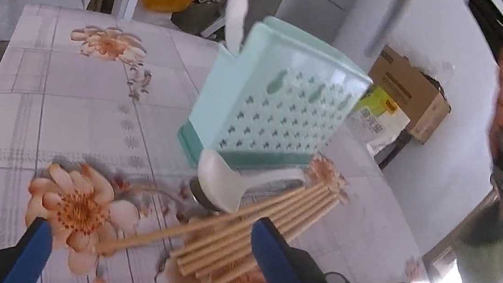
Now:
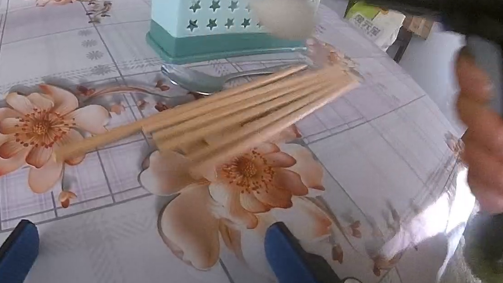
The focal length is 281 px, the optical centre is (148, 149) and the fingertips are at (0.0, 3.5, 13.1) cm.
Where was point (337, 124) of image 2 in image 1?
[312, 250]
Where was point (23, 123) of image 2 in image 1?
[65, 203]
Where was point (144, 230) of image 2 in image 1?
out of view
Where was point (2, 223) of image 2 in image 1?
out of view
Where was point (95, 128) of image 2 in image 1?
[126, 226]
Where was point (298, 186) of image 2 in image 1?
out of view
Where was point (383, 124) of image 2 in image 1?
[351, 251]
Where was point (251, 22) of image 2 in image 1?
[271, 145]
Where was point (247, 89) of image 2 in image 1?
[252, 212]
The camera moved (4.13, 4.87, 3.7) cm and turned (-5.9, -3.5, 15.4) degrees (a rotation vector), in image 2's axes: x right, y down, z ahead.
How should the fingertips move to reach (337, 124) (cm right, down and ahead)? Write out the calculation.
In image 1: (312, 250)
Lens distortion: too large to triangulate
Depth by eye: about 19.2 cm
Right of the camera: about 15.5 cm
Down from the camera: about -2.0 cm
Offset = (right, down, depth) - fingertips = (15.5, -2.0, 19.2) - (0.0, 3.5, 13.1) = (15.5, -5.5, 6.1) cm
If I closed now, would that point be between the fingertips? no
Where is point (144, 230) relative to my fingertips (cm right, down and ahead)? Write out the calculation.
In image 1: out of view, so can't triangulate
Depth by eye: about 12.5 cm
Right of the camera = (x - centre x) * depth / focal length = (144 - 148) * 12.5 / 281 = -0.2 cm
Down from the camera = (y - centre y) * depth / focal length = (230 - 149) * 12.5 / 281 = 3.6 cm
Offset = (right, down, depth) - fingertips = (-0.2, 3.6, 12.5) - (0.0, 3.5, 13.1) = (-0.2, 0.1, -0.6) cm
If I closed now, would that point be between the fingertips? yes
